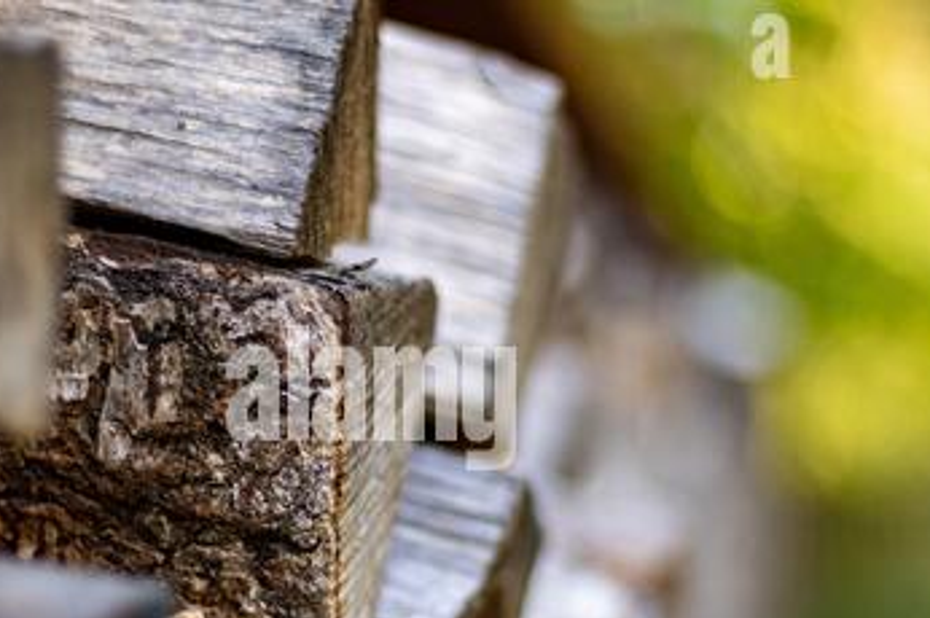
please estimate depth for the stacked wooden plank seen at (474, 205)
Reply in plain English.
Along the camera's viewing axis, the stacked wooden plank seen at (474, 205) is 103.4 cm out.
From this vantage point, how far off is the chopped log seen at (192, 460)? Reply in plain English.
Judging by eye, the chopped log seen at (192, 460) is 75.9 cm from the camera.
I'd like to know the distance between the stacked wooden plank seen at (474, 205) and the chopped log seen at (192, 460). Reply in plain English.
In the real scene, the stacked wooden plank seen at (474, 205) and the chopped log seen at (192, 460) are separated by 29.5 cm, point to point.
How far from the camera would you say point (41, 538) is? Reply in plain English.
From the viewpoint of this photo, point (41, 538) is 77.2 cm away.
Estimate the camera's range to point (447, 106). Reply in plain English.
Point (447, 106) sits 107.1 cm from the camera.
Which of point (485, 84) and point (240, 498) is at the greater distance from the camera? Reply in plain English.
Between point (485, 84) and point (240, 498), the more distant from the lens is point (485, 84).
Point (41, 538) and point (447, 106): distance? Reply in plain English.
In the real scene, point (41, 538) and point (447, 106) are separated by 34.2 cm, point to point.
